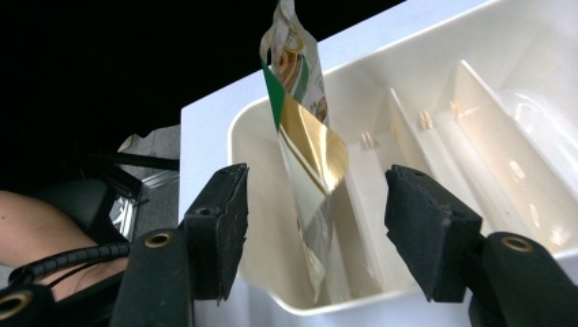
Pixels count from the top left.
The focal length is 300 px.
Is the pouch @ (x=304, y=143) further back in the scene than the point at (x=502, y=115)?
no
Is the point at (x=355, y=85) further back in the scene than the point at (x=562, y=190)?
yes
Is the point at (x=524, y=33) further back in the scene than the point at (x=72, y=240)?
no
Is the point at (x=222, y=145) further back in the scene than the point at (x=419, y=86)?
yes
